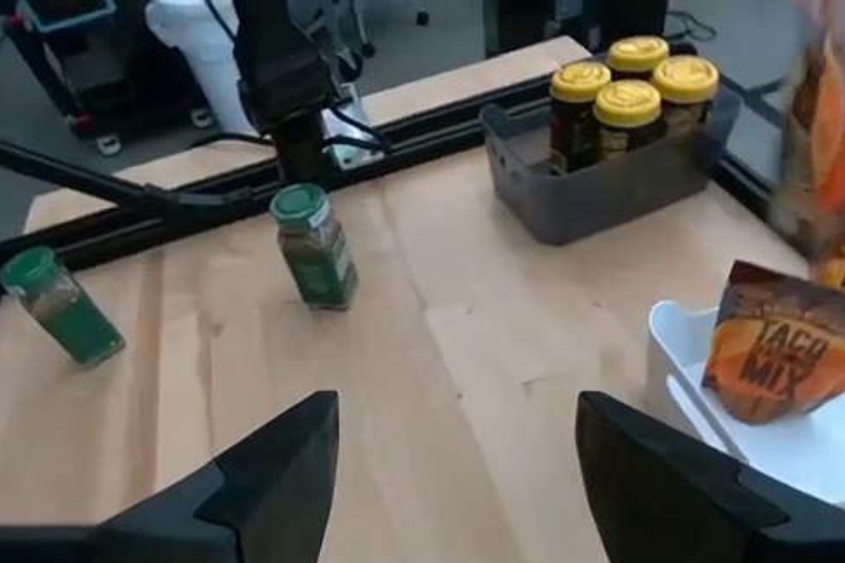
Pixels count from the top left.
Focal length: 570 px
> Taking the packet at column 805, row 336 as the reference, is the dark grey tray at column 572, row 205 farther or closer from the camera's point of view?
farther
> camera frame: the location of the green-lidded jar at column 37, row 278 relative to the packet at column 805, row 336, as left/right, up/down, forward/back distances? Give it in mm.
507 mm left / 40 mm up / 133 mm forward
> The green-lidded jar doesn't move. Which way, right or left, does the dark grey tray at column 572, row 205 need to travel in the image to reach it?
left
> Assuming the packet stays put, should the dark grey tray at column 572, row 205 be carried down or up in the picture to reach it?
down
